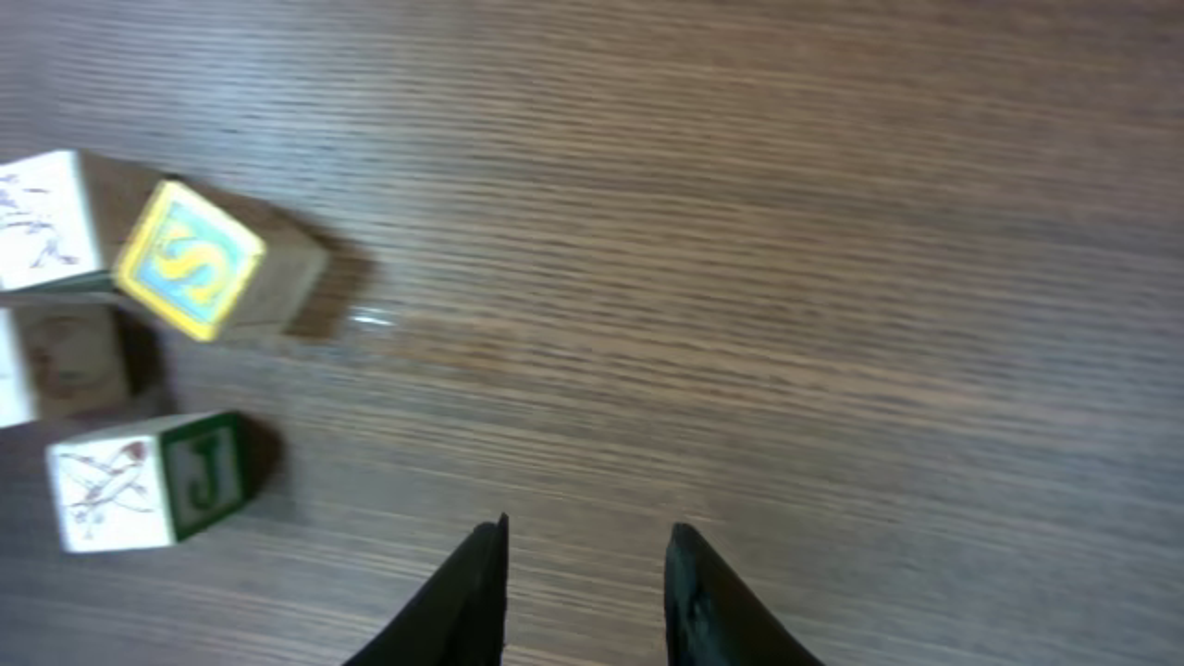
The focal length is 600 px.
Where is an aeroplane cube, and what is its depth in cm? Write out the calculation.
Location: (76, 193)
Edges: (80, 152), (80, 287)
Apparent size = 287 − 152 = 135 px
Physical size ≈ 3.4 cm
Distance = focal length × physical size ÷ apparent size = 600 × 3.4 ÷ 135 = 15.1 cm
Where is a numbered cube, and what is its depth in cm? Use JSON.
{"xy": [145, 478], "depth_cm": 14.9}
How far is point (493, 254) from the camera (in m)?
0.166
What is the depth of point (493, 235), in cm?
16.5
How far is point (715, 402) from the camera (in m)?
0.163
